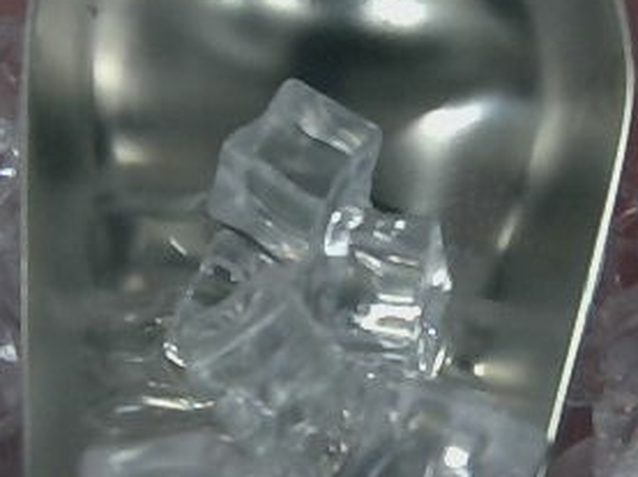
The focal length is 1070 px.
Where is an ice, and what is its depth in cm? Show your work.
Position in the image: (295, 164)
Endpoints: (233, 133), (347, 204)
Apparent size = √((347 - 233)² + (204 - 133)²) = 134 px
Physical size ≈ 2.3 cm
Distance = focal length · physical size / apparent size = 1070 · 2.3 / 134 = 18.4 cm
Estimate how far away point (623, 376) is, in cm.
19.2
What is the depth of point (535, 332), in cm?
17.9
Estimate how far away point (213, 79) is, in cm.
18.9
